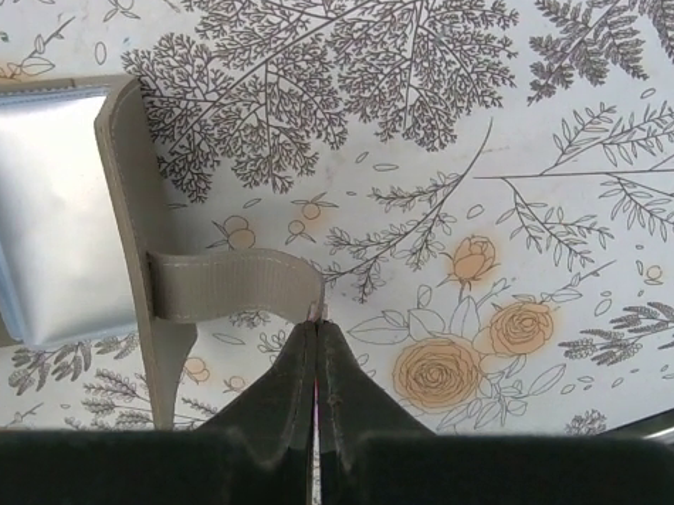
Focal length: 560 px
**Question:** Roughly how much farther back than point 288,309 is point 572,178? Reply in plain English.
**Answer:** Relative to the camera, point 572,178 is deeper than point 288,309 by 4.2 centimeters.

**Question:** Point 572,178 and point 288,309: distance? Reply in plain English.
**Answer:** Straight-line distance, point 572,178 to point 288,309: 12.0 centimeters.

**Question:** How far away from the viewer does point 43,312 sit? Reply in plain English.
**Answer:** Seen from the camera, point 43,312 lies at a depth of 21.1 centimeters.

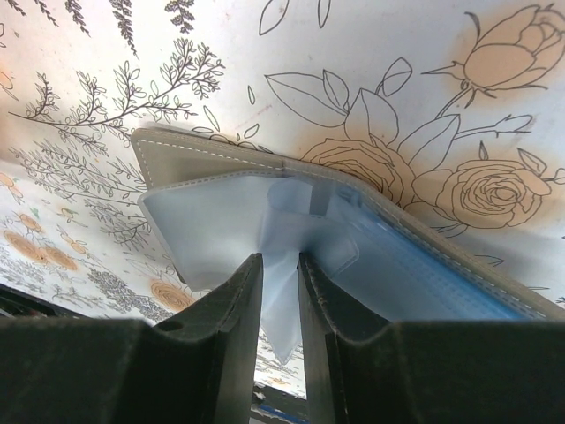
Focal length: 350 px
**Question:** Roughly how much farther back than point 121,330 is point 408,275? Reply in plain English.
**Answer:** Relative to the camera, point 408,275 is deeper than point 121,330 by 9.2 centimeters.

**Question:** Point 121,330 and point 267,154: distance? Reply in plain English.
**Answer:** Straight-line distance, point 121,330 to point 267,154: 9.1 centimeters.

**Question:** How far away from the viewer does point 267,154 sit? Reply in plain English.
**Answer:** Seen from the camera, point 267,154 lies at a depth of 11.8 centimeters.

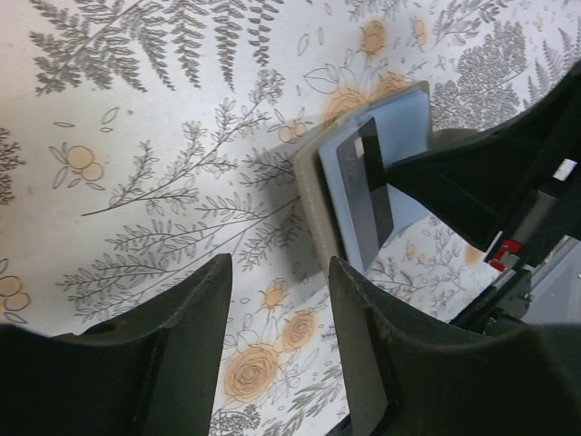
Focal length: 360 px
**Question:** Roughly how much farther back than point 335,272 is point 373,65? Reply in plain English.
**Answer:** Relative to the camera, point 373,65 is deeper than point 335,272 by 9.3 centimeters.

**Question:** Point 373,65 and point 370,54: distance? Reply in plain English.
**Answer:** Straight-line distance, point 373,65 to point 370,54: 0.7 centimeters.

**Question:** How far away from the viewer does point 576,187 sit? Reply in plain English.
**Answer:** Seen from the camera, point 576,187 lies at a depth of 15.0 centimeters.

